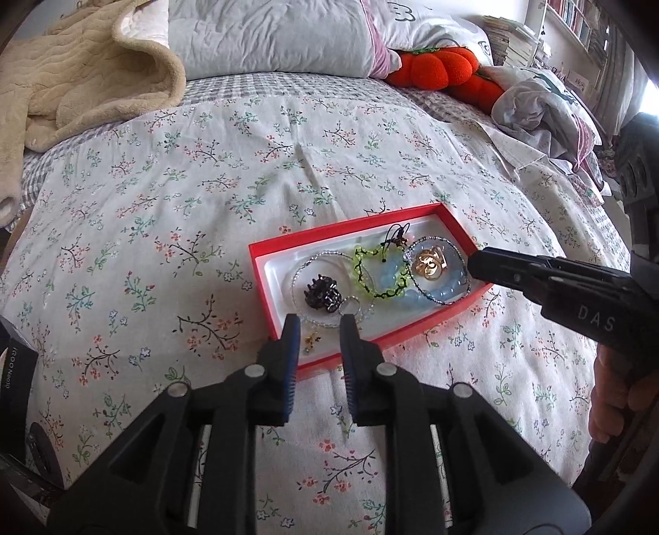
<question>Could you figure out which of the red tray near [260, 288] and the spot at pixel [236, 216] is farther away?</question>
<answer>The spot at pixel [236, 216]</answer>
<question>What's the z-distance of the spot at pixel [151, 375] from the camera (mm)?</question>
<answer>152 mm</answer>
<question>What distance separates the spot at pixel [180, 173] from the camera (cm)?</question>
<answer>31.1 cm</answer>
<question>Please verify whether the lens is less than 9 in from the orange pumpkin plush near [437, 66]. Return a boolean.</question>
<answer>False</answer>
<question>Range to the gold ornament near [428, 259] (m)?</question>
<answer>0.187 m</answer>
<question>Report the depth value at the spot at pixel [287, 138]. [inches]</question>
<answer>14.5 in</answer>
